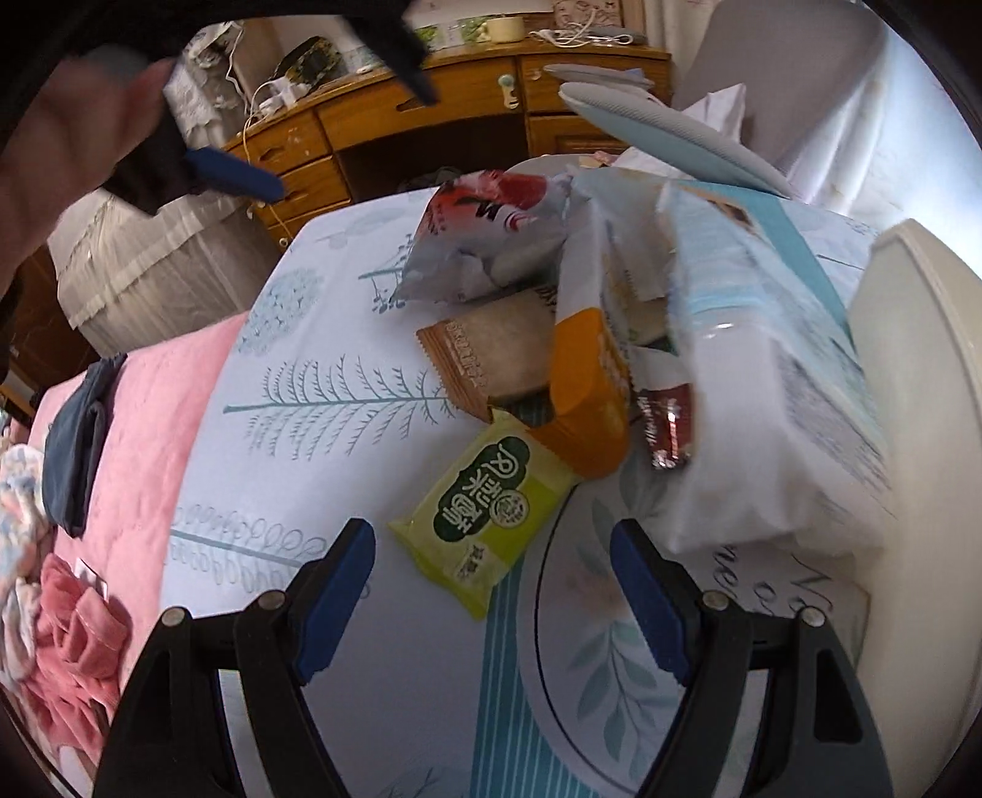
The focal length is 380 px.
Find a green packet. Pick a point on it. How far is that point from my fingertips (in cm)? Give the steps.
Where the fingertips would meet: pixel (495, 526), depth ≈ 12.9 cm
Green packet: pixel (484, 503), depth ≈ 13.1 cm
Forward = object depth - fingertip depth = 13.1 - 12.9 = 0.2 cm
Right of the fingertips ≈ -0.4 cm
Down from the fingertips ≈ -0.8 cm
Total distance = √(forward² + right² + down²) = √(0.2² + (-0.4)² + (-0.8)²) = 0.9 cm
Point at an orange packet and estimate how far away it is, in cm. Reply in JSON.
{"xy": [588, 393], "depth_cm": 10.6}
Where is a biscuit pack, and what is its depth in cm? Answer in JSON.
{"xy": [491, 350], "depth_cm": 16.6}
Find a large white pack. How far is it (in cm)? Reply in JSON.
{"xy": [766, 381], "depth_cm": 6.7}
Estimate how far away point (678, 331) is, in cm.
8.5
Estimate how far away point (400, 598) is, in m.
0.135
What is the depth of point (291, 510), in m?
0.161
